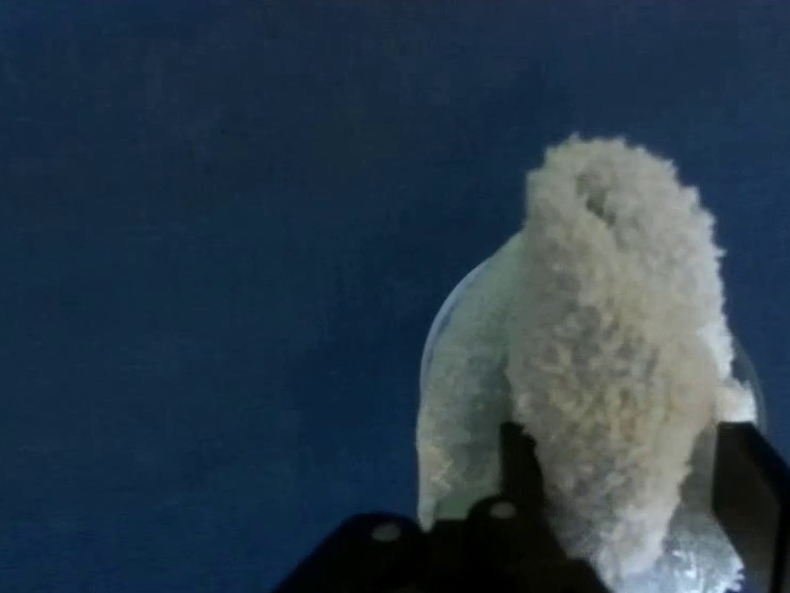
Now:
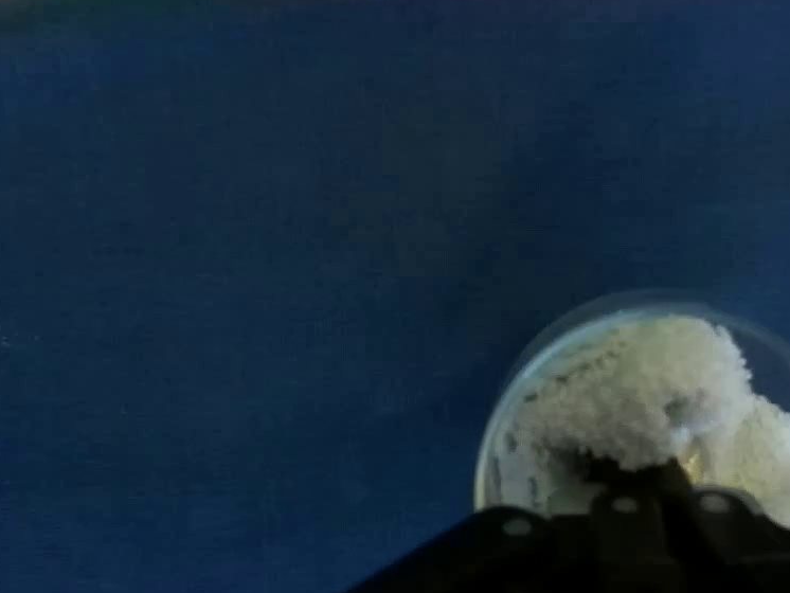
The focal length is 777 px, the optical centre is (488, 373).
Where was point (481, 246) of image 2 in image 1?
[390, 184]
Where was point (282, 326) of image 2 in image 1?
[208, 269]
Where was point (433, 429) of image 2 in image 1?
[358, 356]
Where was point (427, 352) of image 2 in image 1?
[347, 285]
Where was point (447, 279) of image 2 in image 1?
[361, 216]
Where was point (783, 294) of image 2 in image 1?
hidden
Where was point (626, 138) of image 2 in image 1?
[515, 79]
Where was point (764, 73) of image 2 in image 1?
[632, 16]
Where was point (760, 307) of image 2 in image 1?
hidden
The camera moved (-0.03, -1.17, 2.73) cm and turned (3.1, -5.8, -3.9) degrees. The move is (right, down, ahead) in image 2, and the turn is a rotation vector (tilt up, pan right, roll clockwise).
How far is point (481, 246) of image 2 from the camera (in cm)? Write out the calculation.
Match in image 1: (390, 184)
Lens distortion: small
Without the rotation = (390, 184) rotated by (-3.1, 5.8, 3.9) degrees = (481, 226)
Shift in y = 226 - 246 = -20 px
Pixels from centre = 226 - 373 = -147 px
Depth = (focal length * move down - pixels from centre * move ahead) / shift = (777 * (-1.17) - (-147) * 2.73) / (-20) = (-909.09 - (-401.31)) / (-20) = -507.78 / (-20) = 25.4 cm
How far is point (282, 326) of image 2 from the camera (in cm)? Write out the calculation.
Match in image 1: (208, 269)
Lens distortion: small
Without the rotation = (208, 269) rotated by (-3.1, 5.8, 3.9) degrees = (301, 299)
Shift in y = 299 - 326 = -27 px
Pixels from centre = 299 - 373 = -74 px
Depth = (focal length * move down - pixels from centre * move ahead) / shift = (777 * (-1.17) - (-74) * 2.73) / (-27) = (-909.09 - (-202.02)) / (-27) = -707.07 / (-27) = 26.2 cm
